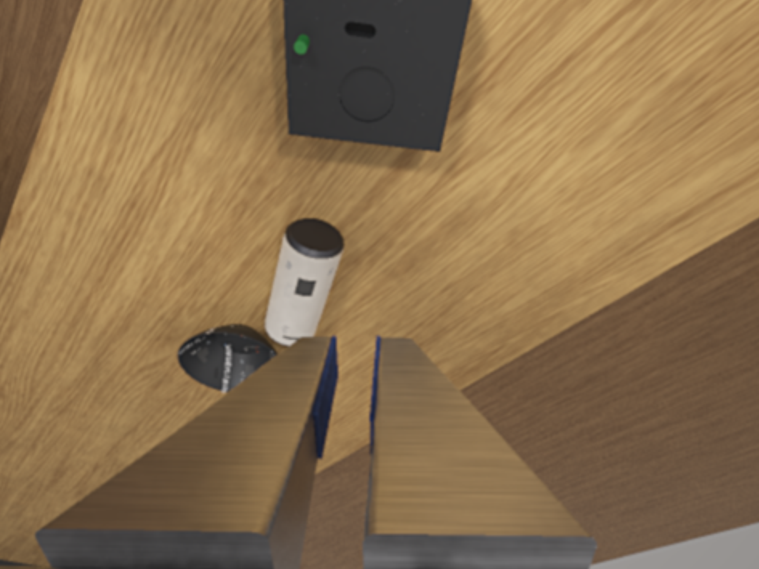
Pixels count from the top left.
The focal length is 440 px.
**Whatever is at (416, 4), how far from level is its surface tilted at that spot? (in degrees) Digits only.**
0

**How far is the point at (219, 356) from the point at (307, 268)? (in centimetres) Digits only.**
22.7

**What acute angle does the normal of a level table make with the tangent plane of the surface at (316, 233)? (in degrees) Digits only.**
0

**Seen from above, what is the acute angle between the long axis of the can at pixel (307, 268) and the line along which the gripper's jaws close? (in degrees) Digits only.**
71

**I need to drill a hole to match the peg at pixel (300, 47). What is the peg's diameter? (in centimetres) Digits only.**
0.7

